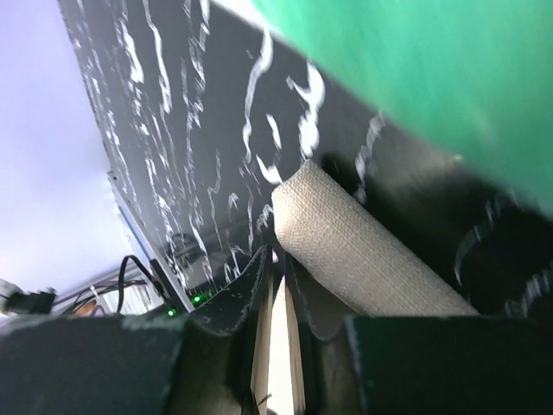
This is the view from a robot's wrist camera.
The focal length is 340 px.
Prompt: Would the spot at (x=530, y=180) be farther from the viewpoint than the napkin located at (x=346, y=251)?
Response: no

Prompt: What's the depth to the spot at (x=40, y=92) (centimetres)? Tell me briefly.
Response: Along the camera's viewing axis, the spot at (x=40, y=92) is 46.3 cm out.

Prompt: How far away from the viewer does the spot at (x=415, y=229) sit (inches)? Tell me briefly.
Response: Seen from the camera, the spot at (x=415, y=229) lies at a depth of 3.6 in.

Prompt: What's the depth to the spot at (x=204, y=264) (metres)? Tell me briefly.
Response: The range from the camera to the spot at (x=204, y=264) is 0.293 m.

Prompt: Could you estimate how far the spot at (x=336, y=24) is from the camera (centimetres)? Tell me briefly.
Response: From the lens, the spot at (x=336, y=24) is about 8.6 cm away.

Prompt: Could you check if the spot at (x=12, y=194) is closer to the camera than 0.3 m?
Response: no

